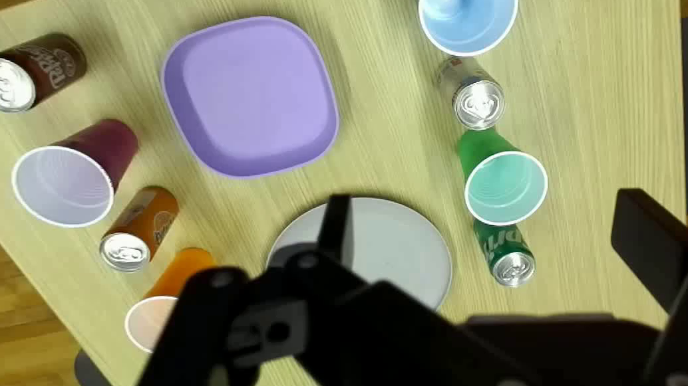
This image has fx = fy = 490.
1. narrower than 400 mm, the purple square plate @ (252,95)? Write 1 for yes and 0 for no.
1
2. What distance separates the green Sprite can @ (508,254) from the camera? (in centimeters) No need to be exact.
Approximately 59 cm.
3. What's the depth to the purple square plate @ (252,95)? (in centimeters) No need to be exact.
The depth is 58 cm.
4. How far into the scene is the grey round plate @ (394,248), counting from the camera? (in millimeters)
690 mm, roughly.
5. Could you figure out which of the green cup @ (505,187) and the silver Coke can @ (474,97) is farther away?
It would be the green cup.
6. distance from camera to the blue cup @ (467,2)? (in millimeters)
Depth: 557 mm.
